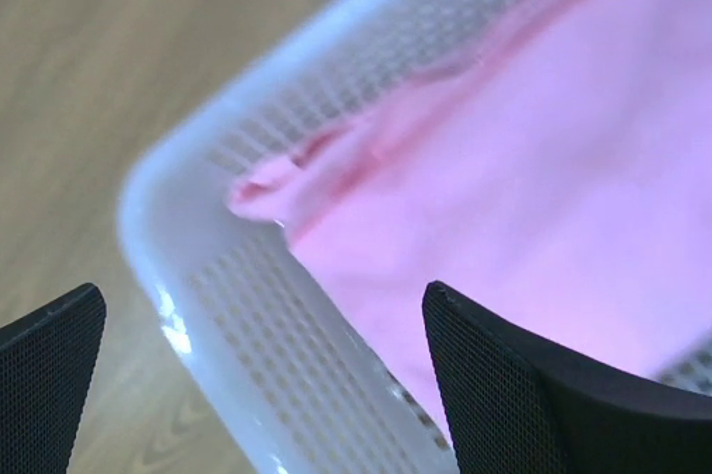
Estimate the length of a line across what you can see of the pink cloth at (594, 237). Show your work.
True size ≈ 18.4 cm
Opposite edges: (461, 59), (682, 354)
Size in pixels = √((682 − 461)² + (354 − 59)²) = 369 px
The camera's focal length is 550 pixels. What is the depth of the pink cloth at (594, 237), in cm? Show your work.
Depth = focal length × true size ÷ size in pixels = 550 × 18.4 ÷ 369 = 27.4 cm
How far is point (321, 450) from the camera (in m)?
0.256
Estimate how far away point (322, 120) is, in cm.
27.2
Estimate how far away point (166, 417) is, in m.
0.354
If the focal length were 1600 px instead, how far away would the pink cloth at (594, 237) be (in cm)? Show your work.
Depth = focal length × true size ÷ size in pixels = 1600 × 18.4 ÷ 369 = 79.8 cm
